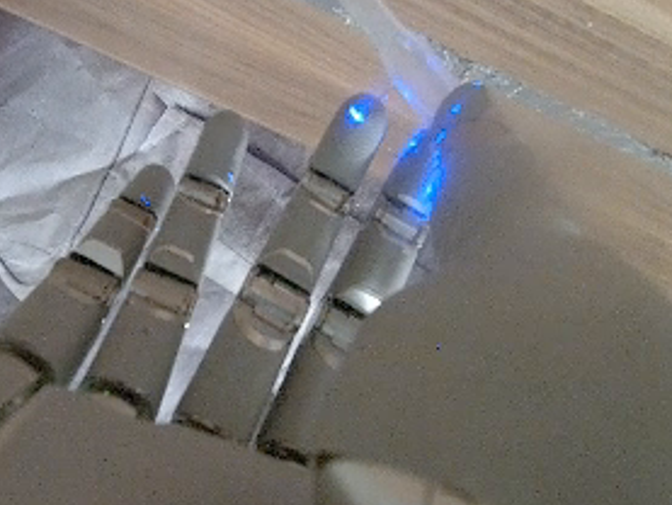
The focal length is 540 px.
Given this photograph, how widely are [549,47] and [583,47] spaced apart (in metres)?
0.012

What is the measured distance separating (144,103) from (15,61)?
11.7cm

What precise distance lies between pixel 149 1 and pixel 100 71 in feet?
0.569

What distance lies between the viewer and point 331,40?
296 millimetres

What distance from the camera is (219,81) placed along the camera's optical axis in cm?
42.4

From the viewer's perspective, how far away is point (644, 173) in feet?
1.068

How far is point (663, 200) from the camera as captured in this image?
0.353 meters

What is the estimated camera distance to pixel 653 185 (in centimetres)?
33.6

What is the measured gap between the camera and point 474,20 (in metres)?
0.239

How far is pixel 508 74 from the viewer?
0.891ft

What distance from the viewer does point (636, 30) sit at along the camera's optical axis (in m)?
0.215

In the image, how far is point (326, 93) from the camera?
1.212 ft

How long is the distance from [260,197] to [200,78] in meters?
0.117

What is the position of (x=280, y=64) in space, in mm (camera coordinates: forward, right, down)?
(351, -38, -109)

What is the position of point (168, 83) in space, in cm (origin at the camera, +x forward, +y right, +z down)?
(47.8, -15.2, -13.9)

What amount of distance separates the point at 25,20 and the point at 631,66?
1.505ft

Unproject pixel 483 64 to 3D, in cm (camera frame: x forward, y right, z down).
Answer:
(27.1, 6.4, -7.8)
